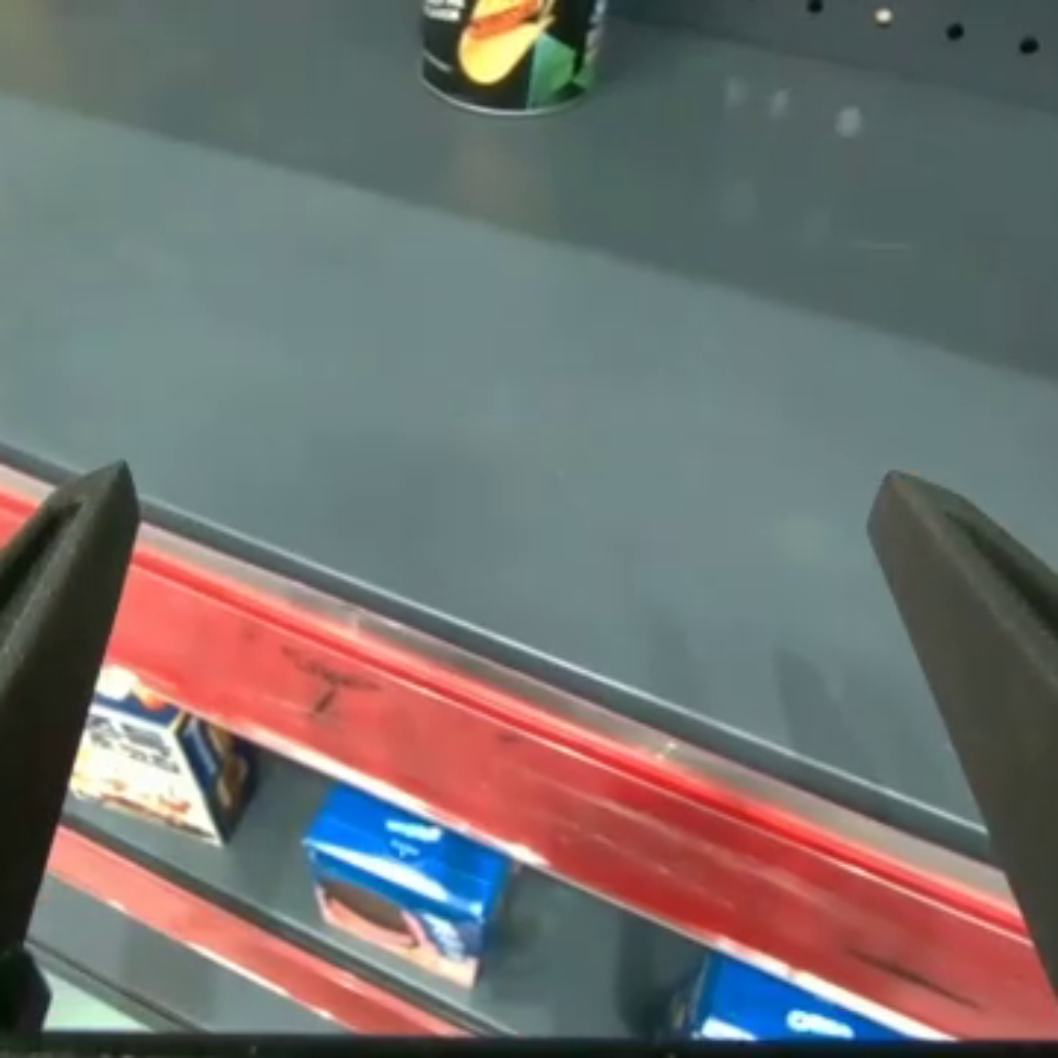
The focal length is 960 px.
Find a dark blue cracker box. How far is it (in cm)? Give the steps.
Location: (409, 880)
Edge pixels: (308, 840), (492, 924)
Apparent span = √((492 − 308)² + (924 − 840)²) = 202 px
Real span ≈ 9.0 cm
Distance = focal length × real span / apparent span = 960 × 9.0 / 202 = 42.8 cm
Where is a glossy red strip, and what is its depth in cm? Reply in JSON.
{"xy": [794, 897], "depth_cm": 20.4}
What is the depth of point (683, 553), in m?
0.23
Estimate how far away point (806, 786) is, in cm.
19.9
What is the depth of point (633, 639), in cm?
21.8
